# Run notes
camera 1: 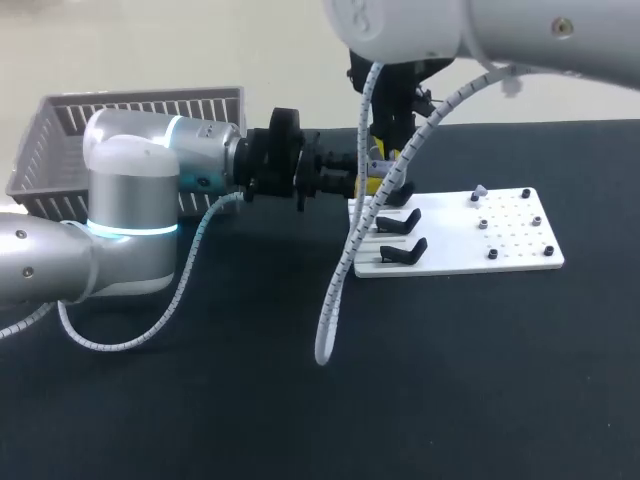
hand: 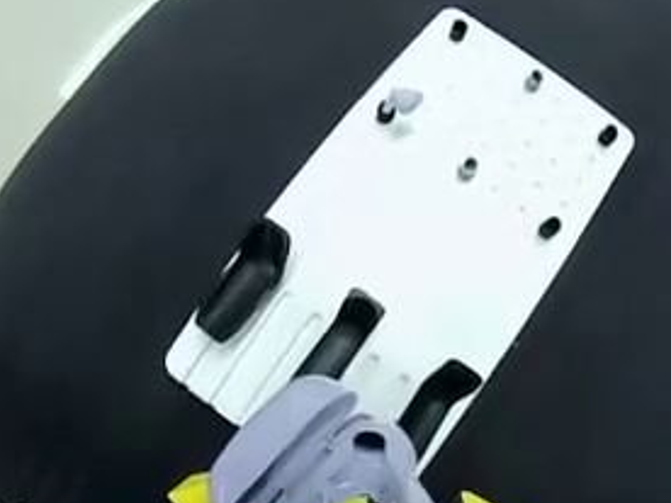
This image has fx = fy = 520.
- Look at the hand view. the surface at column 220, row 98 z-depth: 33 cm
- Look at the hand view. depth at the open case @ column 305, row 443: 13 cm
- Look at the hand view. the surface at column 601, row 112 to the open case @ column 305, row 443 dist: 29 cm
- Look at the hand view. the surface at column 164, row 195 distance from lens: 31 cm
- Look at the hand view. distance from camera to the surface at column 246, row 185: 31 cm
